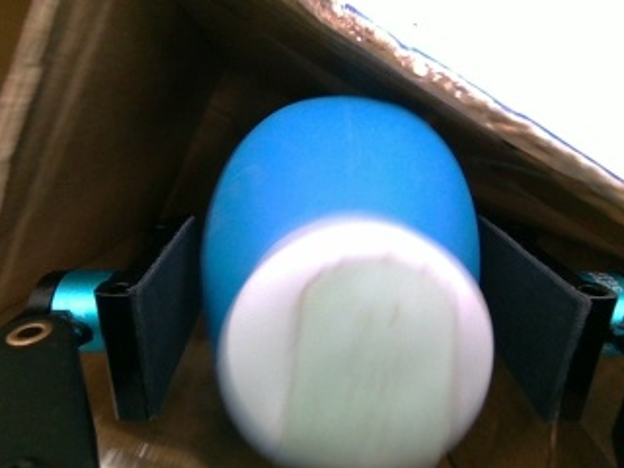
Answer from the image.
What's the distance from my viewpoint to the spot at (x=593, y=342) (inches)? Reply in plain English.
The spot at (x=593, y=342) sits about 2.9in away.
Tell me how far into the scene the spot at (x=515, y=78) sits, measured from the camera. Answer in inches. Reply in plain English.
The spot at (x=515, y=78) sits about 9.3in away.
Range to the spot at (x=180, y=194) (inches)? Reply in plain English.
Somewhere near 9.0in.
